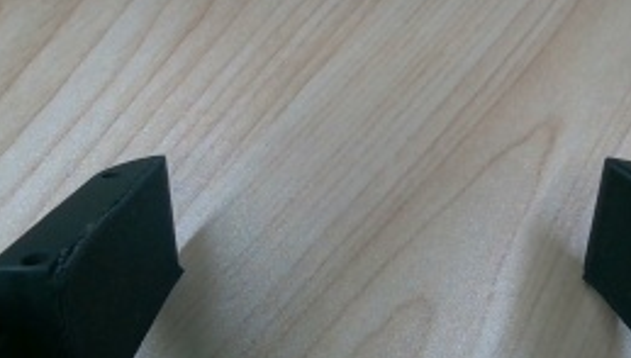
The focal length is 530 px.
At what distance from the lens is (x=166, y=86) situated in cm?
12.2

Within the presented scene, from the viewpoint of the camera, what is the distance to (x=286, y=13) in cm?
13.0

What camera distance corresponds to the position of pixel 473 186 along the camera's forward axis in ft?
0.35

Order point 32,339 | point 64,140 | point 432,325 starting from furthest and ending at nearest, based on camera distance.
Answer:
point 64,140 > point 432,325 > point 32,339

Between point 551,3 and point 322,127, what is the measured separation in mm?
67

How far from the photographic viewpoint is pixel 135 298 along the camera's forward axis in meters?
0.08

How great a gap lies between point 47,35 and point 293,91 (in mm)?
62

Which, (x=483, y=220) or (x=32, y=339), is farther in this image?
(x=483, y=220)

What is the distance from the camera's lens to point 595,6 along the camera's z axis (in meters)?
0.13

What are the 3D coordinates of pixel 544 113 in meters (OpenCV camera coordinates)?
(0.051, -0.015, 0.115)

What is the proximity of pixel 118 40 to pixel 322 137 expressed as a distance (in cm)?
5.6

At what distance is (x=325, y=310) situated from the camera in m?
0.10

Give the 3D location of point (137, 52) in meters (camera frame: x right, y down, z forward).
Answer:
(-0.042, -0.030, 0.127)

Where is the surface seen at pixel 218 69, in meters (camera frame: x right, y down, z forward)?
(-0.022, -0.025, 0.124)

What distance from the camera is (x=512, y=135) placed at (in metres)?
0.11

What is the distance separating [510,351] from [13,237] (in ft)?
0.32

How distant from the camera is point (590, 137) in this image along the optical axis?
11.2cm

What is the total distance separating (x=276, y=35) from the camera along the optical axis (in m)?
0.13

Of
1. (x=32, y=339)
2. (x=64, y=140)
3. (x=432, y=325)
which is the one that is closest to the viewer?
(x=32, y=339)

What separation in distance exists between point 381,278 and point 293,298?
0.02 m

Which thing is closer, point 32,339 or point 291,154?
point 32,339
